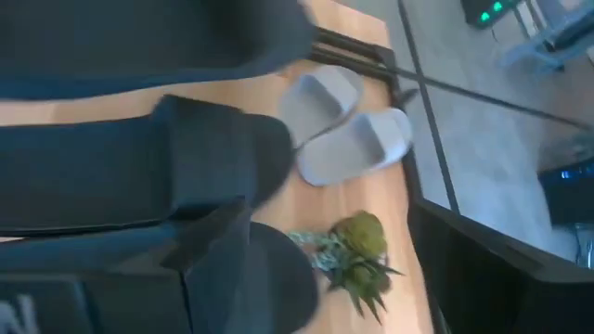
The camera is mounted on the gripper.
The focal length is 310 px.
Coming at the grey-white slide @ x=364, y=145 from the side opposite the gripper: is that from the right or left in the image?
right
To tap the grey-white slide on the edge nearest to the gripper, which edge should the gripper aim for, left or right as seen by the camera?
left
